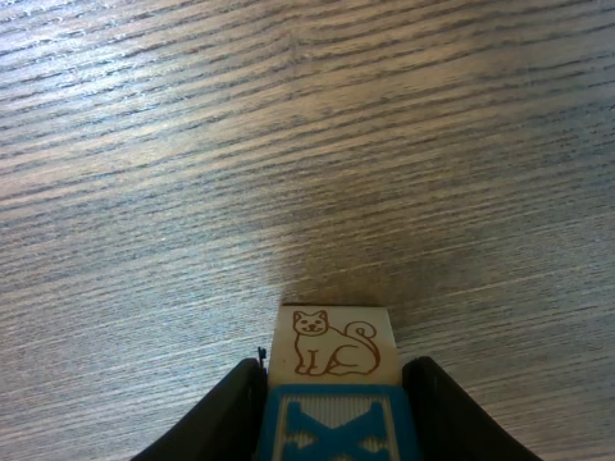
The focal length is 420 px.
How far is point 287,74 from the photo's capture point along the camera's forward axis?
0.095m

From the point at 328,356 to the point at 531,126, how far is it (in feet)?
0.240

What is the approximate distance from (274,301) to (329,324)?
0.063 ft

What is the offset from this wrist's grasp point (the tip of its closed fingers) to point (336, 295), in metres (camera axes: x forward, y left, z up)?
(0.022, -0.001, 0.016)

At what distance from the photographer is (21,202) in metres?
0.110

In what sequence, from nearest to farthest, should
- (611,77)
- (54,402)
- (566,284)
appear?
(611,77)
(566,284)
(54,402)

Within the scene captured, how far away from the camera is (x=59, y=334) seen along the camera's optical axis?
126 mm

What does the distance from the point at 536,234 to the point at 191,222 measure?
0.301 ft

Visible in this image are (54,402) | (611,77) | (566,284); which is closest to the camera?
(611,77)

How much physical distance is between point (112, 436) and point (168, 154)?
10.0cm

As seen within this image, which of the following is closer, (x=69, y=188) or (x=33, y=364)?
(x=69, y=188)

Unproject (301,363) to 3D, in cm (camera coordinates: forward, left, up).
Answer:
(9.3, 0.1, -3.0)

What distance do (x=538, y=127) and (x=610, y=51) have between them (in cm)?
2.2

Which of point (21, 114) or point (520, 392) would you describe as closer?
point (21, 114)

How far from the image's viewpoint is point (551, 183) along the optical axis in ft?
0.333

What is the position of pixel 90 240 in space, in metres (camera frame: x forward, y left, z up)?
(0.113, 0.056, -0.003)

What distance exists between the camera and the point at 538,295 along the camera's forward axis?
115 mm

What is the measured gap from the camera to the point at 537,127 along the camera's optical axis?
9.6cm

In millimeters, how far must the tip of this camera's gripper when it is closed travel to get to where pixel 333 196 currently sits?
44

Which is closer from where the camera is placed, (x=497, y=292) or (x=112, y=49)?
(x=112, y=49)

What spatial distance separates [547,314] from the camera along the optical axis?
0.385ft

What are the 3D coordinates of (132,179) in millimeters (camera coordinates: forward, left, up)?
(106, 43, 12)

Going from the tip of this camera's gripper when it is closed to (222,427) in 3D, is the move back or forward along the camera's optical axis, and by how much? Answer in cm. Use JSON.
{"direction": "back", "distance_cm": 2.8}

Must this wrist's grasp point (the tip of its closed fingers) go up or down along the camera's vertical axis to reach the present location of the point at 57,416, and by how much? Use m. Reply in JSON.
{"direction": "down", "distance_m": 0.026}

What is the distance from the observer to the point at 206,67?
9.5 cm

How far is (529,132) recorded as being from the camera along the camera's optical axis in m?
0.097

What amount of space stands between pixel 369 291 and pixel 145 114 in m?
0.072
